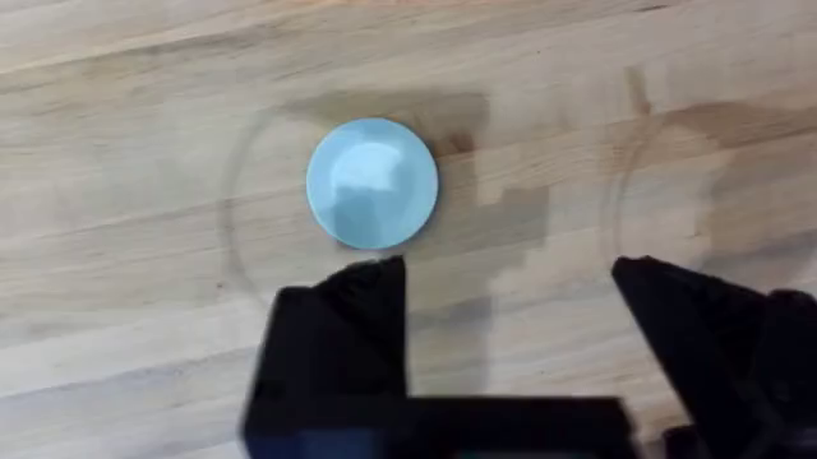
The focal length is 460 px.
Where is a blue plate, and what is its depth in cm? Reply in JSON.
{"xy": [373, 182], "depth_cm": 41.3}
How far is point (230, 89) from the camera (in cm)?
39.7
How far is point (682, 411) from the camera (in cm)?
47.4
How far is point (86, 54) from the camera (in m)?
0.385
